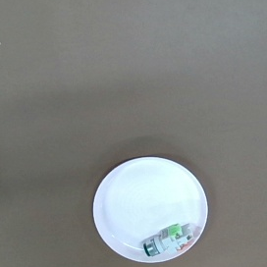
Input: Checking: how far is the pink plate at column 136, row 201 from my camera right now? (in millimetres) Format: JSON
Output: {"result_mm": 622}
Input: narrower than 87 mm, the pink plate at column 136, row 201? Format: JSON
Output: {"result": false}
